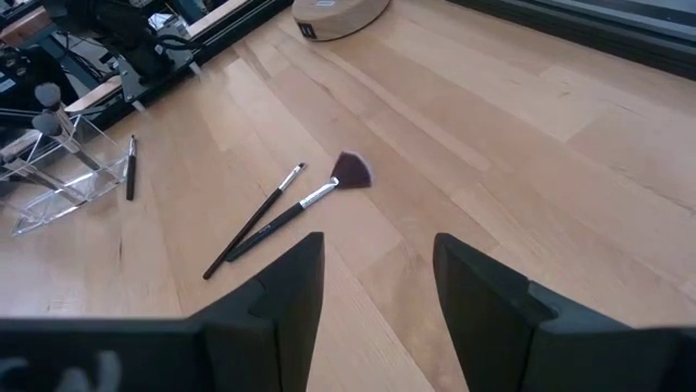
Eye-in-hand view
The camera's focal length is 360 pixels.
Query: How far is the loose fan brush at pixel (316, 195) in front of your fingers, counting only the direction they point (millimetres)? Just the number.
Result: 208
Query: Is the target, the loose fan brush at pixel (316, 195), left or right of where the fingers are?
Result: left
